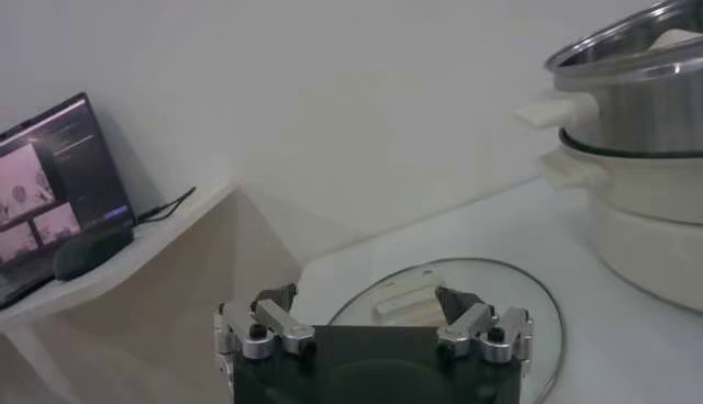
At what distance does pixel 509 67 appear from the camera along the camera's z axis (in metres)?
0.570

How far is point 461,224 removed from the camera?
1.939ft

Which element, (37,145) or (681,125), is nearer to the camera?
(681,125)

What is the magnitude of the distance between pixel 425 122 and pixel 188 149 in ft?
1.429

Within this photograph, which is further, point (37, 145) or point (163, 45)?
point (37, 145)

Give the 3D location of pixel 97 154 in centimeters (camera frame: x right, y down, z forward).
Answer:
(-46.3, -9.0, 64.8)

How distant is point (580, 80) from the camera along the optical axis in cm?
27.9

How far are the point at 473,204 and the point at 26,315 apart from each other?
2.078ft

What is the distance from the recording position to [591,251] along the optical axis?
1.342 ft

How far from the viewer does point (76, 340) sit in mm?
849

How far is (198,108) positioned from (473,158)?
0.495 meters

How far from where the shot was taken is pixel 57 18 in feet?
2.011

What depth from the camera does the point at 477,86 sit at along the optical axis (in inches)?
23.02

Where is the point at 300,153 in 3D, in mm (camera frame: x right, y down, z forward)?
(-95, -91, 654)

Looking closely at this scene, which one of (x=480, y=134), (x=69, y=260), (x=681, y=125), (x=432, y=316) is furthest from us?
(x=480, y=134)

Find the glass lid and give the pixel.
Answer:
(508, 294)

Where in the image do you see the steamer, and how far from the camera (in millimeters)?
[632, 121], 255 millimeters

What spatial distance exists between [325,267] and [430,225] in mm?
201

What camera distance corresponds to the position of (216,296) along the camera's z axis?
773 mm
